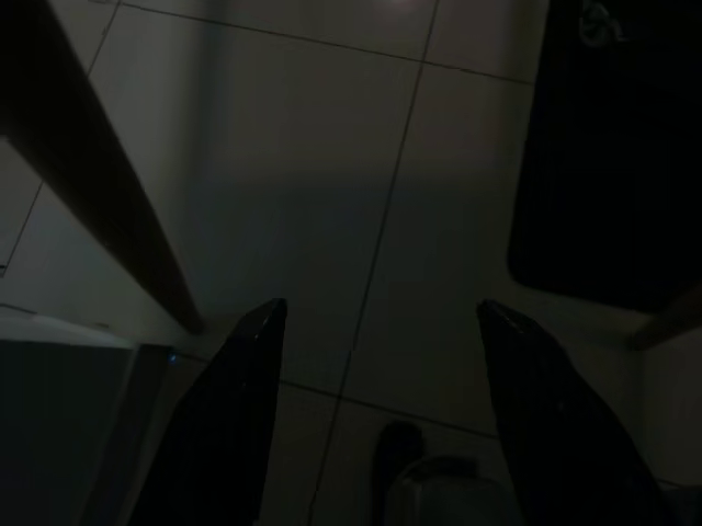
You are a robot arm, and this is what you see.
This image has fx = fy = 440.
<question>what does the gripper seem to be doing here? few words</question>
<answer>Moving over a tiled floor, nothing clearly grasped</answer>
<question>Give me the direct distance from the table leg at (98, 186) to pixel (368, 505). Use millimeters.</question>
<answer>approximately 582 millimeters</answer>
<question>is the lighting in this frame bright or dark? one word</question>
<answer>Dark</answer>
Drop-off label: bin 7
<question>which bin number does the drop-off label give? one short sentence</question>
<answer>The label says bin 7.</answer>
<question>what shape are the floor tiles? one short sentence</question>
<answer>The floor tiles are rectangular with straight edges.</answer>
